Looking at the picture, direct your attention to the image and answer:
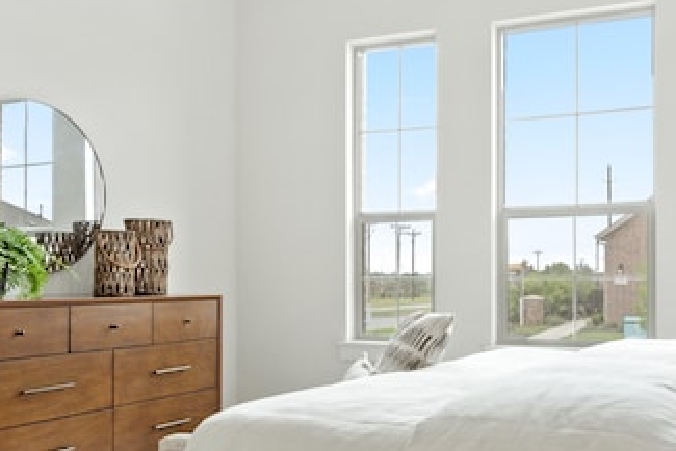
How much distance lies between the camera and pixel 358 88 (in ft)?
16.3

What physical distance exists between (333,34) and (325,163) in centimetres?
77

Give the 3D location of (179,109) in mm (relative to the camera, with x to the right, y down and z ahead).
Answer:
(-889, -665, 4822)

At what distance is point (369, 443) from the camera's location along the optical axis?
1.68m

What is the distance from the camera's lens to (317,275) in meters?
4.93

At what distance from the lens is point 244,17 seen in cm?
523

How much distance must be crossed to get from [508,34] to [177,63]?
1.88m

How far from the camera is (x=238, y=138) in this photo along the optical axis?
206 inches

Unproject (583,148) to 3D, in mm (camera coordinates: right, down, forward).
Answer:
(1309, -411, 4253)

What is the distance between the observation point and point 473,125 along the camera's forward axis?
4437 millimetres

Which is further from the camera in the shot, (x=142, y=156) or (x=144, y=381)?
(x=142, y=156)

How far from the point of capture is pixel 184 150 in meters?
4.84

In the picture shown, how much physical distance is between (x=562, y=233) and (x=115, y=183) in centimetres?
236

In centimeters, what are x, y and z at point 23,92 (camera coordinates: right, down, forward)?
(-143, -61, 397)

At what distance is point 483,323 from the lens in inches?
172

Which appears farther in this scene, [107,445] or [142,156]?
[142,156]

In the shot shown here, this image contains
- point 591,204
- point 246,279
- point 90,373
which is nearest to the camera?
point 90,373

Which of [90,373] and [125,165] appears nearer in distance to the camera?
[90,373]

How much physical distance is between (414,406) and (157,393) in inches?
88.7

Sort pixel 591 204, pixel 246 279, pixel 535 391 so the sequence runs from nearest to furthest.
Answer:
pixel 535 391, pixel 591 204, pixel 246 279

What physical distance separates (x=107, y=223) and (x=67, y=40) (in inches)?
36.2

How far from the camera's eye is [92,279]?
4.23 metres

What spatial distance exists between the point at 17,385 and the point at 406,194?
2343mm
